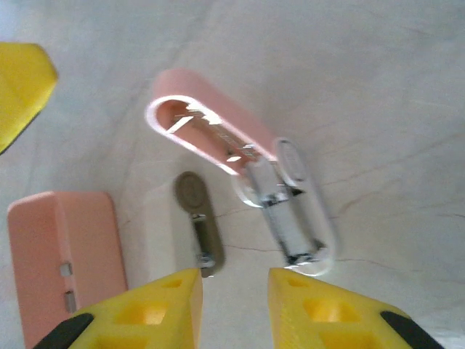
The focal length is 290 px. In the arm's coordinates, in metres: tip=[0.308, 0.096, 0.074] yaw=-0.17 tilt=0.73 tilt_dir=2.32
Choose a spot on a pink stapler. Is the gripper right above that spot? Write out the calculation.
Pink stapler: pixel (189, 112)
Where the gripper would land: (293, 248)
Gap right in the image: about -0.020 m
Gap up in the image: about 0.057 m
Image right, in the arm's axes = (cos(yaw), sin(yaw)) = (cos(-0.17), sin(-0.17)) = (0.986, -0.169)
Image up, in the arm's axes = (-sin(yaw), cos(yaw)) = (0.169, 0.986)
Move = gap right * image right + gap up * image up = -0.020 * (0.986, -0.169) + 0.057 * (0.169, 0.986) = (-0.010, 0.060) m
Target = tip + move = (0.308, 0.096) + (-0.010, 0.060) = (0.298, 0.156) m
Distance to move = sqrt((-0.010)^2 + 0.060^2) = 0.061 m
Lined up (within 0.02 m)? 0.061 >= 0.02, so no
